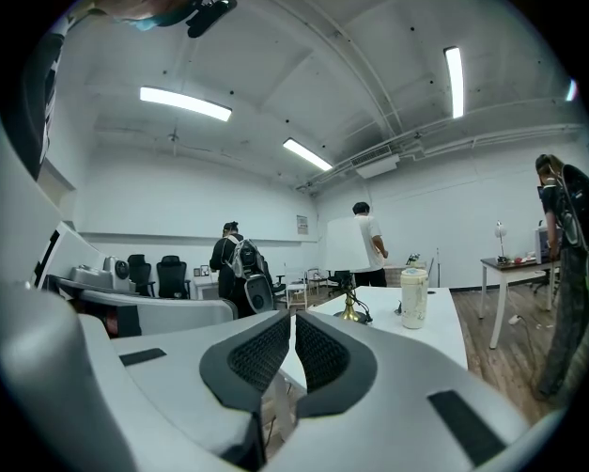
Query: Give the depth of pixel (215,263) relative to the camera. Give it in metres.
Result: Pixel (215,263) lies at roughly 1.38 m from the camera.
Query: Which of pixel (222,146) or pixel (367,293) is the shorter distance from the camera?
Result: Of pixel (367,293) and pixel (222,146), the one nearer the lens is pixel (367,293).
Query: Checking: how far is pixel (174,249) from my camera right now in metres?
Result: From the viewpoint of this photo, pixel (174,249) is 1.93 m away.
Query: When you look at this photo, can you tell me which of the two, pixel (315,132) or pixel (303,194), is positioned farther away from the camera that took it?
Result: Of pixel (315,132) and pixel (303,194), the more distant from the viewpoint is pixel (303,194).
